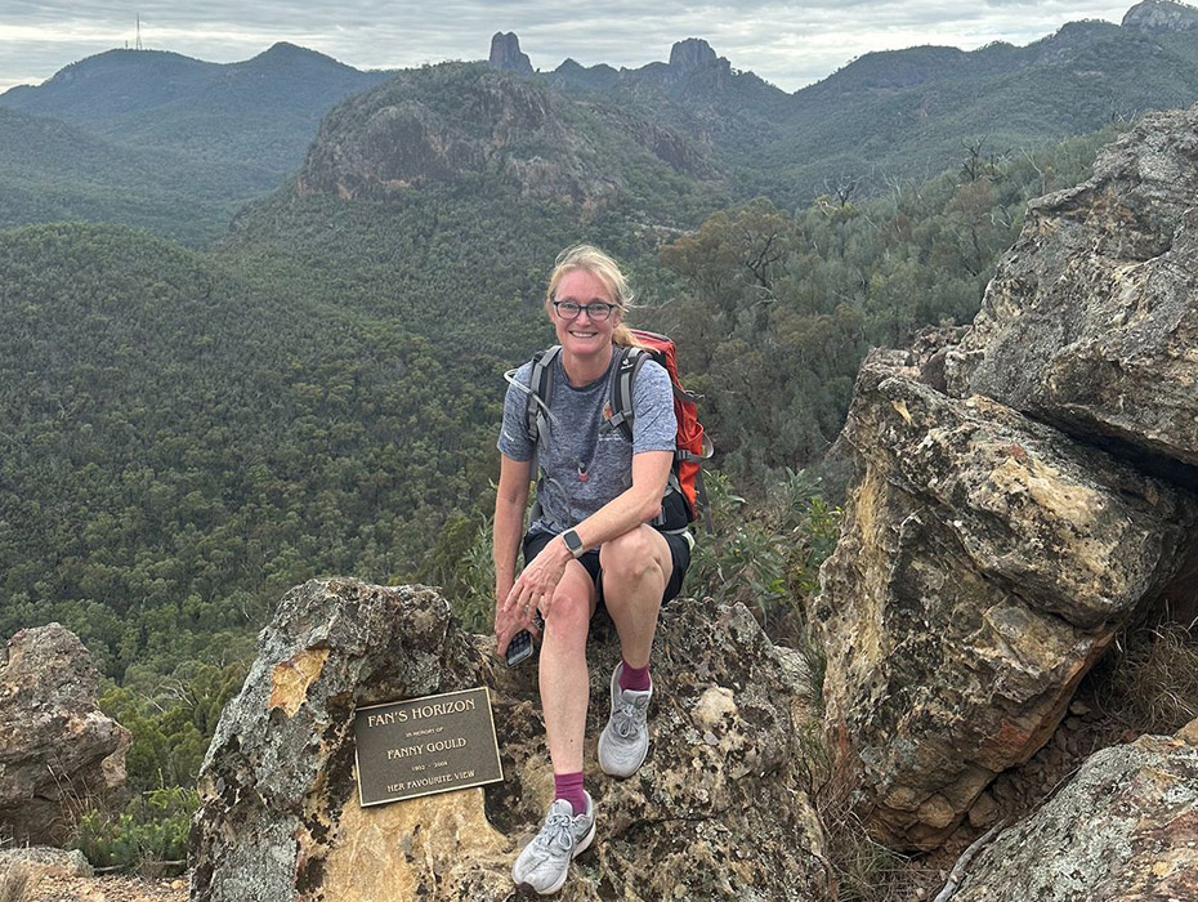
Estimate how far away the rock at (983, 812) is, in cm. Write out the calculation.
Endpoints: (994, 799), (971, 826)
Physical size ≈ 15.5 cm
Size in pixels = √((994 − 971)² + (826 − 799)²) = 35 px
Focal length ≈ 830 px
Depth = focal length × physical size / size in pixels = 830 × 15.5 / 35 = 367.6 cm
